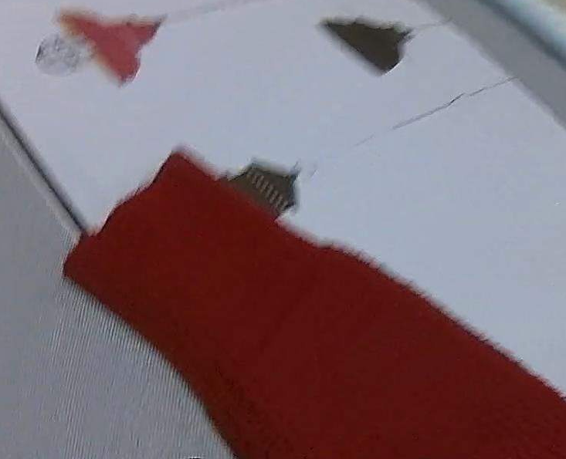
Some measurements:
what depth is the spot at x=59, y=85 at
24.4 cm

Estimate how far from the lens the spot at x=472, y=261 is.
24.2 cm

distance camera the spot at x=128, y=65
26.2 cm

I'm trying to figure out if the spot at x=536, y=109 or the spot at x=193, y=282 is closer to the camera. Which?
the spot at x=193, y=282

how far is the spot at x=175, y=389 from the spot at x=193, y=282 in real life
3.7 cm

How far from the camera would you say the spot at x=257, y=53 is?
29.0 cm

